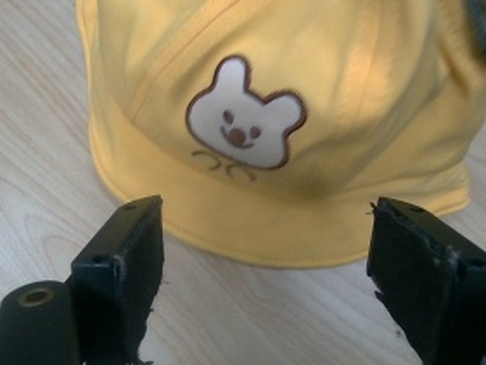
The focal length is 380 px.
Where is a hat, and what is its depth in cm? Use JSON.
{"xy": [284, 109], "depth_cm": 13.3}
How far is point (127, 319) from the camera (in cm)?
7.2
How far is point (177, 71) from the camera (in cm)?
14.2
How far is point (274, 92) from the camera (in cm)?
13.2
